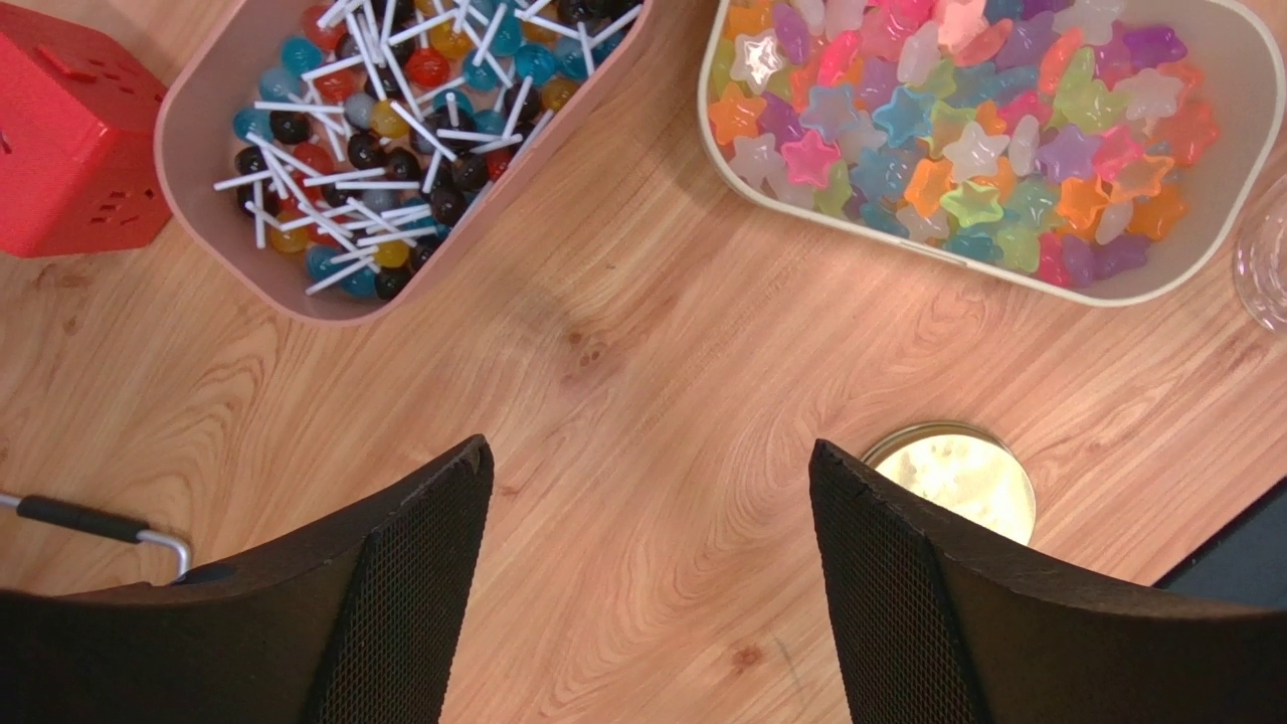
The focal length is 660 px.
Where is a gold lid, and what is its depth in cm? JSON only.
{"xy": [940, 459], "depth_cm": 27.9}
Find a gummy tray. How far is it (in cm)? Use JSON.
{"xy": [1235, 53], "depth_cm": 21.9}
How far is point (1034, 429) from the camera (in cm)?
28.8
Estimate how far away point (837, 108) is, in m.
0.235
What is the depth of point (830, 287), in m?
0.274
